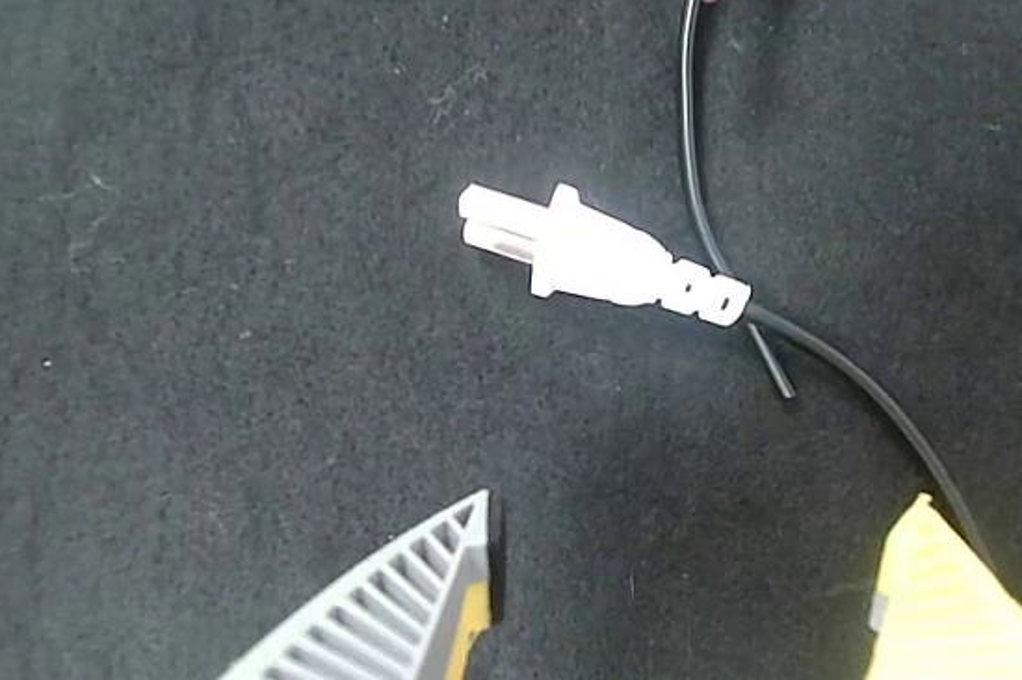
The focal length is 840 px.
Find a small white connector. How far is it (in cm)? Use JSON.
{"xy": [580, 249], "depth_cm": 14.9}
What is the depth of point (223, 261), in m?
0.17
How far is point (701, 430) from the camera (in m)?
0.16
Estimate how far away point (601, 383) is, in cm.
16.3
